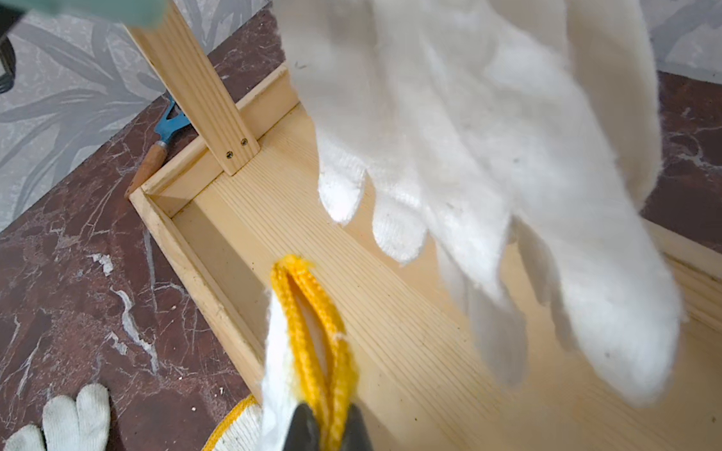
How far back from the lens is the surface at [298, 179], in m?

0.447 m

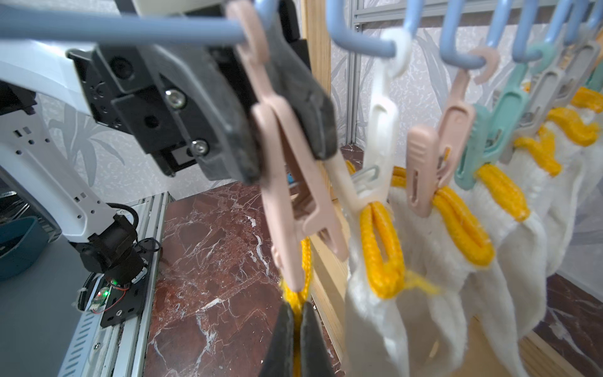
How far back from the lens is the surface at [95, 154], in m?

0.608 m

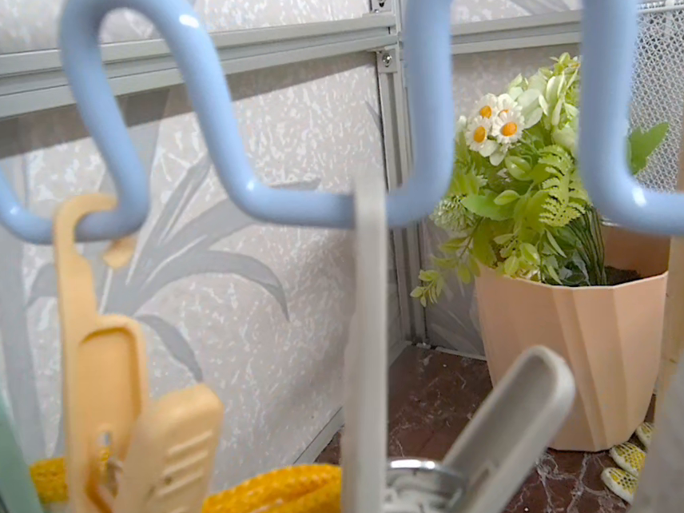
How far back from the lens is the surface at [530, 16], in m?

0.573 m

